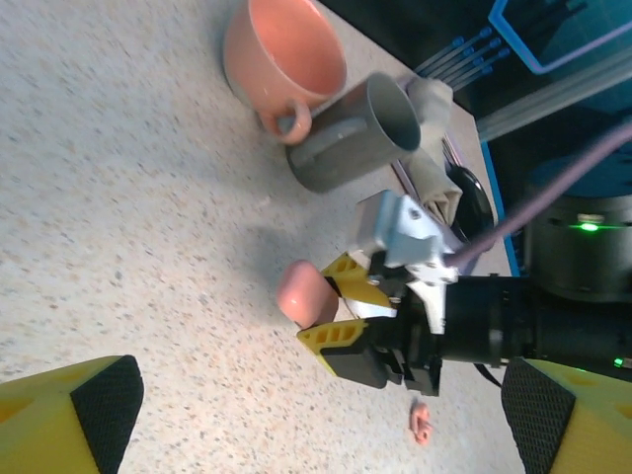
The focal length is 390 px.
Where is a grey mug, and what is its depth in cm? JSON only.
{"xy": [361, 139], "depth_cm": 33.7}
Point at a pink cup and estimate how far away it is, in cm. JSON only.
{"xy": [286, 49], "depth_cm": 39.1}
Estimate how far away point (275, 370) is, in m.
0.322
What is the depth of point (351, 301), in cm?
36.5
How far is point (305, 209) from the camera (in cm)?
40.1
